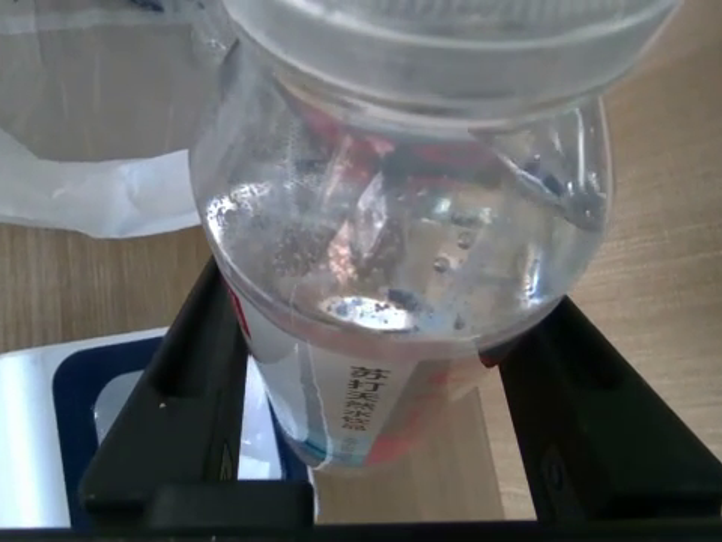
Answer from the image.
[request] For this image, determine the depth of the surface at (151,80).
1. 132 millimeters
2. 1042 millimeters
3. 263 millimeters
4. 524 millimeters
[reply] 3
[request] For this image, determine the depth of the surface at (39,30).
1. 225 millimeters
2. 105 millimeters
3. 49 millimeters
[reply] 1
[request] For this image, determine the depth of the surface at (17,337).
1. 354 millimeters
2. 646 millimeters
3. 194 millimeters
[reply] 3
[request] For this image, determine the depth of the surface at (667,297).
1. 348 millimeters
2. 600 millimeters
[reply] 1
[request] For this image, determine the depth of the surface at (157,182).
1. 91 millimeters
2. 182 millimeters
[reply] 2
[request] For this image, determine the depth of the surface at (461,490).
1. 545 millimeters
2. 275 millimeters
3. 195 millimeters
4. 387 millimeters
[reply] 4
